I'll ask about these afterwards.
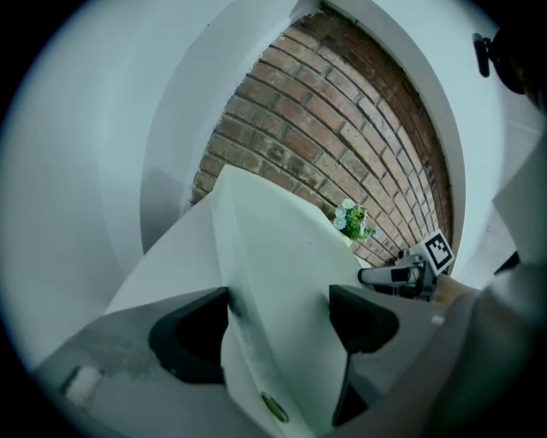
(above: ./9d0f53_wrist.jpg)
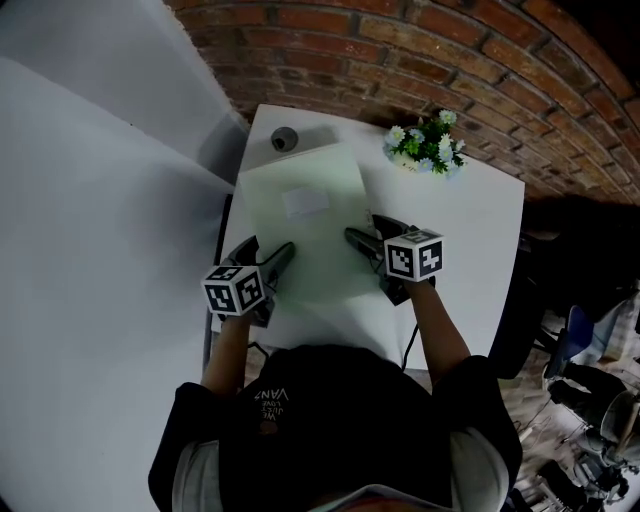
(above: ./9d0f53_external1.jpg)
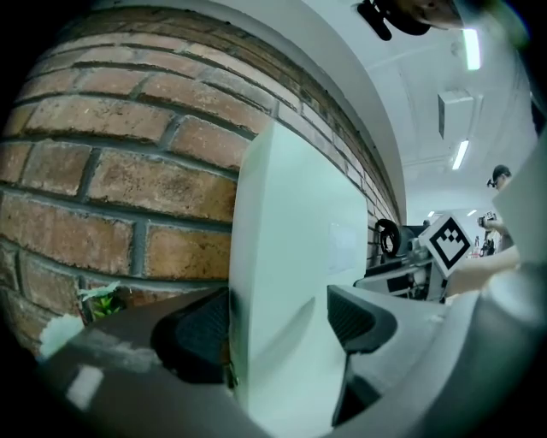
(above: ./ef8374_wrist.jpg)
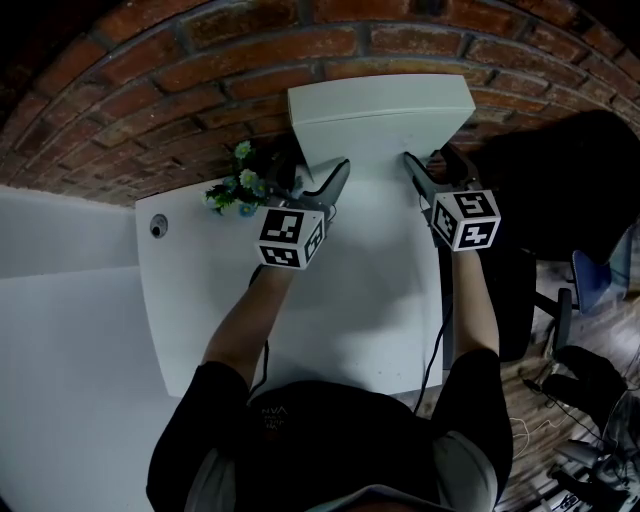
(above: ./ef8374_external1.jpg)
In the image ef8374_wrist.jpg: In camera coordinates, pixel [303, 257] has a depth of 8 cm.
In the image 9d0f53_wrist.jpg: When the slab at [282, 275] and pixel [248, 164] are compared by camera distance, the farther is pixel [248, 164].
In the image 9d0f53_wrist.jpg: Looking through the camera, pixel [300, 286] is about 9 cm away.
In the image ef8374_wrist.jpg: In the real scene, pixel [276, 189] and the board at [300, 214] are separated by 2 cm, point to point.
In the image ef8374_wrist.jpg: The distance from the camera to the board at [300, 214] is 8 cm.
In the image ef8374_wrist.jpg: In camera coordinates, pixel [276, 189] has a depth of 7 cm.
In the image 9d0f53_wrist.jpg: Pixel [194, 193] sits 37 cm from the camera.
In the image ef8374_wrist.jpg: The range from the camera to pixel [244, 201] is 9 cm.
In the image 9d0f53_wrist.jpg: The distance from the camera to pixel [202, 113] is 21 cm.
